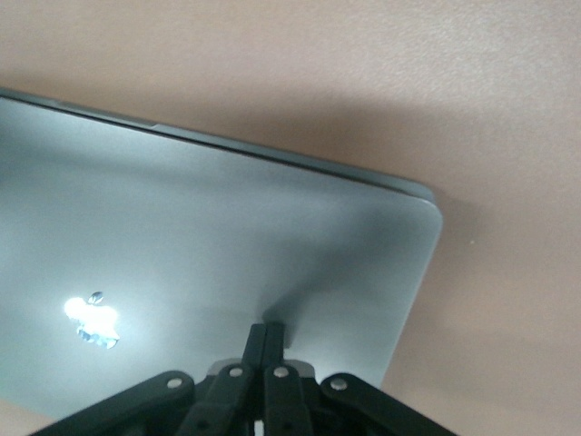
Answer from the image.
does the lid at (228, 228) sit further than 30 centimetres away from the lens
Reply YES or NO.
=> NO
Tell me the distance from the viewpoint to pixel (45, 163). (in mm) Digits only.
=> 161
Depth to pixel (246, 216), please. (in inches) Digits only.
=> 5.9
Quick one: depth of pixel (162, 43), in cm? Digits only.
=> 14.7
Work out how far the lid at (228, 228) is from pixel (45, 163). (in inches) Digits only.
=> 3.6
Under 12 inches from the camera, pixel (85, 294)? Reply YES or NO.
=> YES
